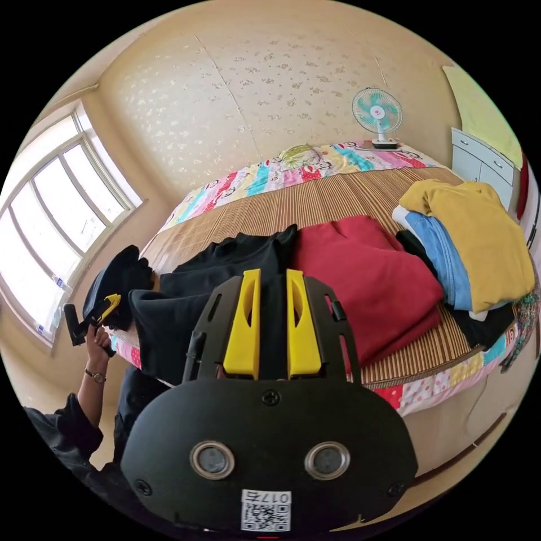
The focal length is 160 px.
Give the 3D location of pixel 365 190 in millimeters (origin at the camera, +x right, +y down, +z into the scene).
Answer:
(438, -402, 603)

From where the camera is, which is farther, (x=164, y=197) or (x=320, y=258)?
(x=164, y=197)

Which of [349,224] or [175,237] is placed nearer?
[349,224]

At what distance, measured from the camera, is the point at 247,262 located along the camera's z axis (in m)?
0.526

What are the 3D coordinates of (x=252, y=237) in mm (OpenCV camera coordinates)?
(-75, -154, 607)

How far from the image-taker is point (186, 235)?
0.932 m

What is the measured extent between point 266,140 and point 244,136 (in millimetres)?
237

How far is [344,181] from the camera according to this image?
0.705 m

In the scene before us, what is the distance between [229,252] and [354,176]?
781 mm

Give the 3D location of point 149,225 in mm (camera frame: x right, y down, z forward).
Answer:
(-1602, -683, 1669)

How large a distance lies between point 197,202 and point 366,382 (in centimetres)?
173.6

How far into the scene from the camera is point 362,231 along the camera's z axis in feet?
1.175

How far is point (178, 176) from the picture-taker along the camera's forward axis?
1615 millimetres

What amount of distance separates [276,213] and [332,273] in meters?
0.494

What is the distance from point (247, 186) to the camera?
1.110m

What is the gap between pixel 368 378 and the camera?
0.231m

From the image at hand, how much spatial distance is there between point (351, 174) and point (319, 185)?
22.5cm

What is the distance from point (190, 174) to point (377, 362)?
233.5 centimetres

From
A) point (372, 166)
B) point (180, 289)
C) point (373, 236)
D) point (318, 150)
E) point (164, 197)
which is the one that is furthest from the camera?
point (164, 197)

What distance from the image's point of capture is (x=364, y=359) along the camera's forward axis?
230mm

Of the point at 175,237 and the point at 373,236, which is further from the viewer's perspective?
the point at 175,237

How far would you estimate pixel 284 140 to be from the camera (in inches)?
50.45

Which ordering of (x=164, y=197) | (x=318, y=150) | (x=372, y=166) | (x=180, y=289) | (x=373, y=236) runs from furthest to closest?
(x=164, y=197)
(x=318, y=150)
(x=372, y=166)
(x=180, y=289)
(x=373, y=236)
